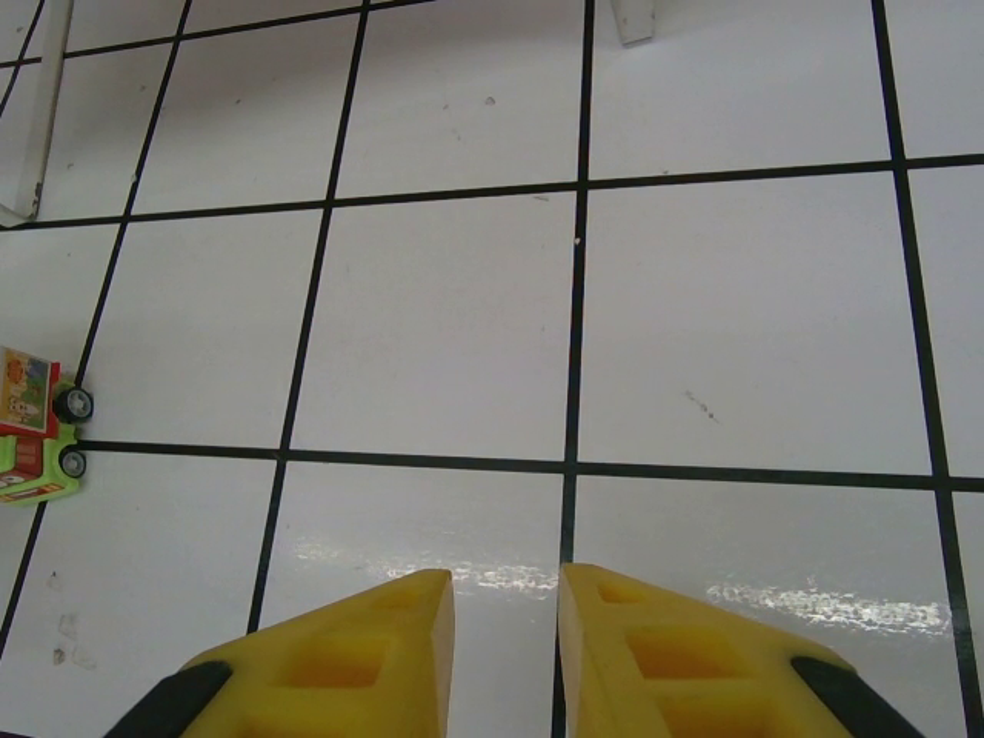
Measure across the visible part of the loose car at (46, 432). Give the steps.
True span ≈ 5.1 cm
Opposite edges: (46, 362), (46, 500)
Span in pixels = 500 − 362 = 138 px
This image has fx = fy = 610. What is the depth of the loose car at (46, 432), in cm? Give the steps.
Distance from the camera = focal length × true span / span in pixels = 610 × 5.1 / 138 = 22.5 cm
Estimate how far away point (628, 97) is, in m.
0.222
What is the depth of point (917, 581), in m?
0.156
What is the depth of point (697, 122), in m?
0.212
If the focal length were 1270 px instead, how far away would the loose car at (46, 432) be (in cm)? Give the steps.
Distance from the camera = focal length × true span / span in pixels = 1270 × 5.1 / 138 = 46.9 cm
